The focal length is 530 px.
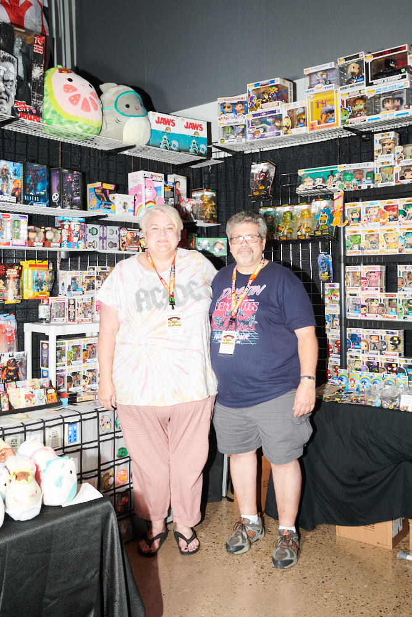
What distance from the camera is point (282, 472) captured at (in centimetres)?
254

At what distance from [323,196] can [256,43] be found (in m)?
1.35

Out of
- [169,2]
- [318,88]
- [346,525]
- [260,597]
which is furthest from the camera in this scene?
[169,2]

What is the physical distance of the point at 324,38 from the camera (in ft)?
11.7

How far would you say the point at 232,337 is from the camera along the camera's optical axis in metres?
2.50

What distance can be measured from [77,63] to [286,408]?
14.6 ft

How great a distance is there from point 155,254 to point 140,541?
56.9 inches

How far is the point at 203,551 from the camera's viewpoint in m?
2.66

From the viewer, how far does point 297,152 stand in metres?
3.75

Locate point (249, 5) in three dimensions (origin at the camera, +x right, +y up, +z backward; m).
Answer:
(0.32, 2.28, -3.97)

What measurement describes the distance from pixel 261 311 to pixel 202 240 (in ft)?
5.49

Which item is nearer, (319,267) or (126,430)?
(126,430)

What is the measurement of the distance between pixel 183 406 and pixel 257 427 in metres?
0.39

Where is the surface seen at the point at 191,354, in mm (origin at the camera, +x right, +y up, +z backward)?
(-70, -216, -2479)

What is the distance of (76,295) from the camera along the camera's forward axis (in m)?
3.38

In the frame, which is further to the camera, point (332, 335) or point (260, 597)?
point (332, 335)

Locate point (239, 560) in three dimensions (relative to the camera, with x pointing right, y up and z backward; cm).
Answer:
(17, -123, -258)

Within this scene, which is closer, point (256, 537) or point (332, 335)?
point (256, 537)

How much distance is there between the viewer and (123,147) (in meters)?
3.66

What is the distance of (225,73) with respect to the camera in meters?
4.15

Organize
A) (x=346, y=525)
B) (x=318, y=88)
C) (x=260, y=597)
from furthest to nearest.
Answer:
(x=318, y=88)
(x=346, y=525)
(x=260, y=597)

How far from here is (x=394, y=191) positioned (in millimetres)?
2883

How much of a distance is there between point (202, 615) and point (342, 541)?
0.95 metres
